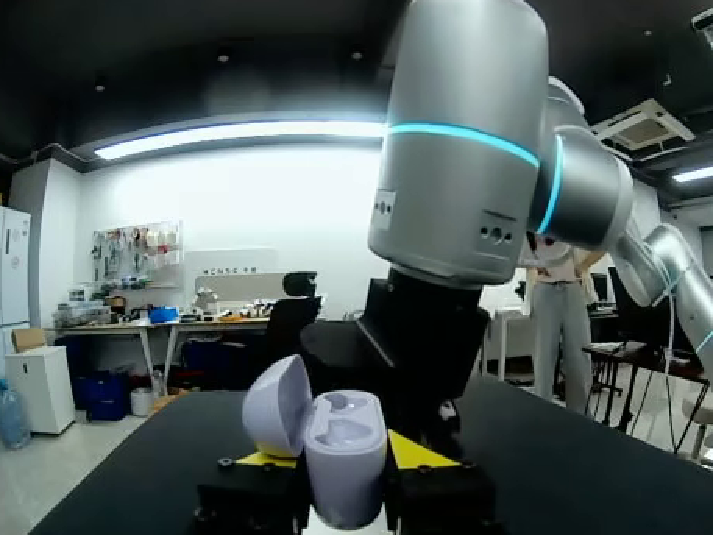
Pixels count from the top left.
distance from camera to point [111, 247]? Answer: Roughly 9.2 feet.
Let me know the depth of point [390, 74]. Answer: Roughly 9.0 feet.
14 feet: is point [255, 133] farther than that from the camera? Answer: Nope.
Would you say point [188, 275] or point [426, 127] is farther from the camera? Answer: Point [188, 275].
